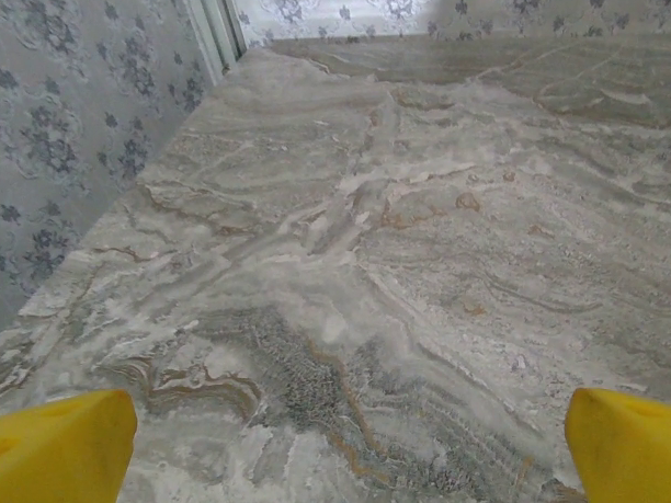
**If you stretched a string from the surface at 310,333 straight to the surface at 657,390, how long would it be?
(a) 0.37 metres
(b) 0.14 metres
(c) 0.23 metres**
(b) 0.14 metres

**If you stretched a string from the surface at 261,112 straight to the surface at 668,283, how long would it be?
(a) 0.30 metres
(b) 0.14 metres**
(a) 0.30 metres

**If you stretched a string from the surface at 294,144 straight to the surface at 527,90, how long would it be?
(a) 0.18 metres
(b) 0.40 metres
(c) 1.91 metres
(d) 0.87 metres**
(a) 0.18 metres

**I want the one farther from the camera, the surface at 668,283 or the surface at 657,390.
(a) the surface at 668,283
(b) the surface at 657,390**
(a) the surface at 668,283

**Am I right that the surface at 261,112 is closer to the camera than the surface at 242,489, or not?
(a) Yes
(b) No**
(b) No

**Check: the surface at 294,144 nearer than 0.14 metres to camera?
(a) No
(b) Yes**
(a) No

